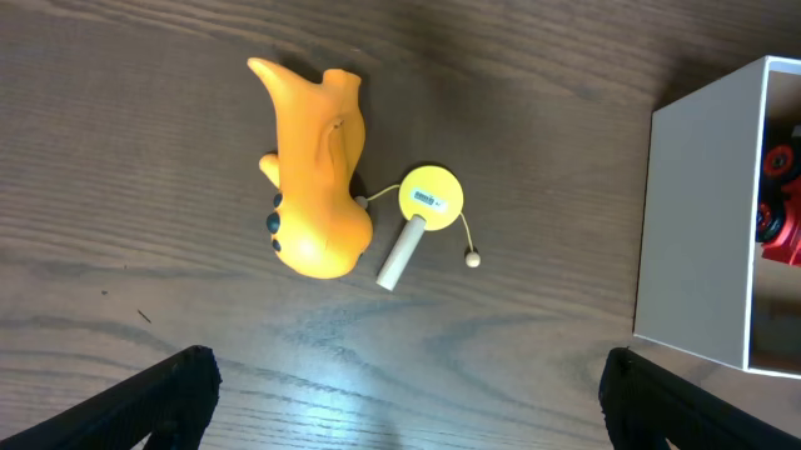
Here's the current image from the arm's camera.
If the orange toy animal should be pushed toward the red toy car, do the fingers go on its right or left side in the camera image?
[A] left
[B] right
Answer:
A
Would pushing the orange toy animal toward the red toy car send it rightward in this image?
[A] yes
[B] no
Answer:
A
